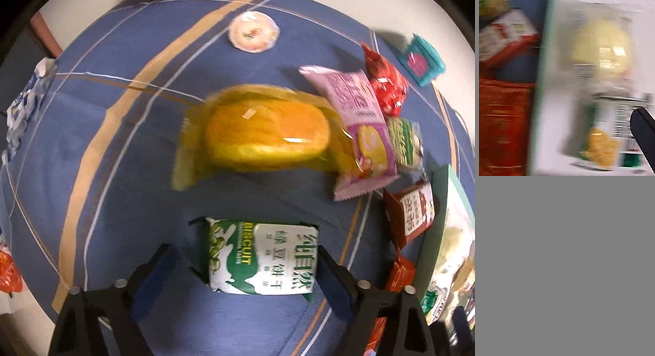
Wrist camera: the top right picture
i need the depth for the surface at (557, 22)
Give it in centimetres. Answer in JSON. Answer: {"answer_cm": 18.5}
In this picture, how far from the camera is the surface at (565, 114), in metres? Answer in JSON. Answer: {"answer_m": 0.177}
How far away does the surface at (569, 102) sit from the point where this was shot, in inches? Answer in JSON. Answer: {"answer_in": 7.1}
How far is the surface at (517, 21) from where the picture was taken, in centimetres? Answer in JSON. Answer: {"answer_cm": 17.6}
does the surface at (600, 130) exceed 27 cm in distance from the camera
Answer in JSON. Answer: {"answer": false}
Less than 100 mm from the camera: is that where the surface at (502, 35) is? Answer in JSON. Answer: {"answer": false}
